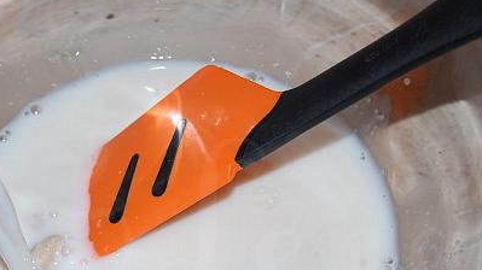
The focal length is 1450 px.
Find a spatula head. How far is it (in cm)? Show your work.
Location: (173, 154)
Edges: (91, 234), (253, 82)
Apparent size = √((253 - 91)² + (234 - 82)²) = 222 px
Real size ≈ 7.3 cm
Depth = focal length · real size / apparent size = 1450 · 7.3 / 222 = 47.7 cm
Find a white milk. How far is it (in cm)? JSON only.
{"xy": [176, 268], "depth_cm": 46.4}
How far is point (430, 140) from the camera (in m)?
0.47
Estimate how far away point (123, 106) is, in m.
0.51
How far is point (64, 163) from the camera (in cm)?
49.2
